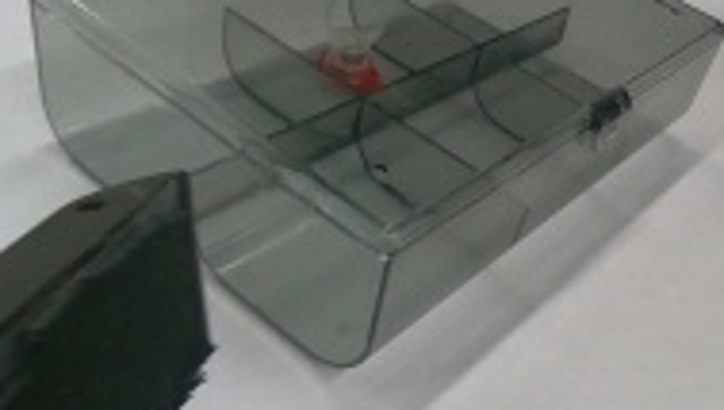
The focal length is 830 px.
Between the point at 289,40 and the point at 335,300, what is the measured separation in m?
0.142

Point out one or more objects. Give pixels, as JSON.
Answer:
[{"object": "smoky clear box", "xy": [377, 105]}]

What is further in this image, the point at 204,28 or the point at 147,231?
the point at 204,28

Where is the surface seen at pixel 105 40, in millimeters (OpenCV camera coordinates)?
(-59, -39, 210)

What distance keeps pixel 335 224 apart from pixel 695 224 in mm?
148

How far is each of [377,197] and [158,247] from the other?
0.554ft

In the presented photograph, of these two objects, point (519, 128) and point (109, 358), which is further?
point (519, 128)

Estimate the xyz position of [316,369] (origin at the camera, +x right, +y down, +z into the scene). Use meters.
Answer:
(-0.010, 0.039, 0.203)

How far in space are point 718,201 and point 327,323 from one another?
16.0 cm

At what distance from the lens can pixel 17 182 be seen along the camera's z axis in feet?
0.788

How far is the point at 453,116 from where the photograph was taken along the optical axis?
0.942ft

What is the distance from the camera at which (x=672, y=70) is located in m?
0.253

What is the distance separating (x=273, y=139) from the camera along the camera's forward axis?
0.227m

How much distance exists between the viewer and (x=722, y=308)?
0.237 meters

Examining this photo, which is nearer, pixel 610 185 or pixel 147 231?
pixel 147 231

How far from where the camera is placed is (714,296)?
0.789ft

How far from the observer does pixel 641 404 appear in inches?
8.10

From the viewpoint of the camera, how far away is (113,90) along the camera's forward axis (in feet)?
0.705
